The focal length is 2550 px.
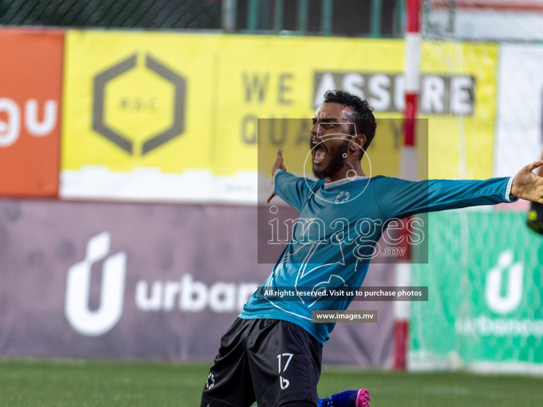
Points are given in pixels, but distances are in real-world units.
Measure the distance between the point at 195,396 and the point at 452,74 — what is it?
5039mm

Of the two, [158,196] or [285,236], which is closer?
[285,236]

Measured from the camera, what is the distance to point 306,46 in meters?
16.5

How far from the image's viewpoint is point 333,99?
7.59m

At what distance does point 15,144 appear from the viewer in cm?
1692

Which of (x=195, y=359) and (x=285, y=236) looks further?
(x=195, y=359)

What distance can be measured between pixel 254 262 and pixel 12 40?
240cm

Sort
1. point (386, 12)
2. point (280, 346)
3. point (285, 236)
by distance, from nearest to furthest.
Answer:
point (280, 346)
point (285, 236)
point (386, 12)

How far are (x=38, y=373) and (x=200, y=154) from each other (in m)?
3.72

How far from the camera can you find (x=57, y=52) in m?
16.9

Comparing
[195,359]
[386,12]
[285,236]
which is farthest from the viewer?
[386,12]

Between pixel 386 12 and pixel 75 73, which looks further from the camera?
pixel 386 12

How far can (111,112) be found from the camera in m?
16.8

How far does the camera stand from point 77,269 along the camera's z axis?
1582 cm

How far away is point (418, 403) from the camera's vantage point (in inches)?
435

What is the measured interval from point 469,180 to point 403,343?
7880 mm

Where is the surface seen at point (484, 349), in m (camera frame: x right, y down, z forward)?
(1.30, 0.89, 15.56)

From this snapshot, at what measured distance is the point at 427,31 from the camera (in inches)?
741

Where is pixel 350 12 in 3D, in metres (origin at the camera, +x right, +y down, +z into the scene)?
(0.67, -1.62, 21.53)

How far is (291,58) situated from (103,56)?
1.26 metres

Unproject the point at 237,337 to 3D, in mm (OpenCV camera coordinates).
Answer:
(-100, 396, 7531)

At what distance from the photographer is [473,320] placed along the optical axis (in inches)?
611

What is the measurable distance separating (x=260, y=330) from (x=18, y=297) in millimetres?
8562
